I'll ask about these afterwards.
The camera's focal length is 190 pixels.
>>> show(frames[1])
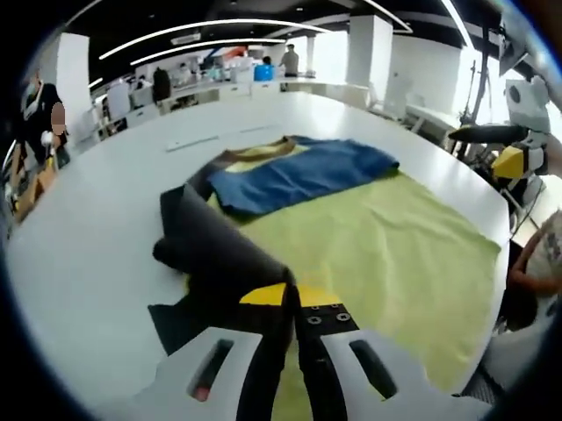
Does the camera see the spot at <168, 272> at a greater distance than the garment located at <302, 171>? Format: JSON {"value": false}
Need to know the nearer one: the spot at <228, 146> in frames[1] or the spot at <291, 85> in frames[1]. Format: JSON {"value": "spot at <228, 146> in frames[1]"}
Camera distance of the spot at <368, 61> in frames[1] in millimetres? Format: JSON {"value_mm": 2646}
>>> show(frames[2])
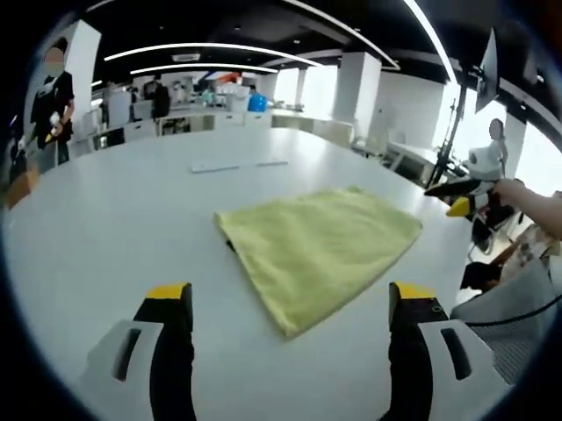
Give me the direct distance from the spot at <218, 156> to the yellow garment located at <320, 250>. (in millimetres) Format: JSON {"value_mm": 463}
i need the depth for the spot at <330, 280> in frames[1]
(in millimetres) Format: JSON {"value_mm": 145}
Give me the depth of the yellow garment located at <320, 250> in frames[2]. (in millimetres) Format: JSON {"value_mm": 269}
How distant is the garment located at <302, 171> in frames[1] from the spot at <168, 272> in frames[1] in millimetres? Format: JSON {"value_mm": 209}
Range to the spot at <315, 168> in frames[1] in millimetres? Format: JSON {"value_mm": 265}
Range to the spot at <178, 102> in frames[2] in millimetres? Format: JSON {"value_mm": 4506}
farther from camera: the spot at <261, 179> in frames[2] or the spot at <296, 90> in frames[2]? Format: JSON {"value": "spot at <296, 90> in frames[2]"}
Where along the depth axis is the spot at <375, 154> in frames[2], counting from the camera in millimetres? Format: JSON {"value_mm": 2981}
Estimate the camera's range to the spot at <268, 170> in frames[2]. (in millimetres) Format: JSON {"value_mm": 501}
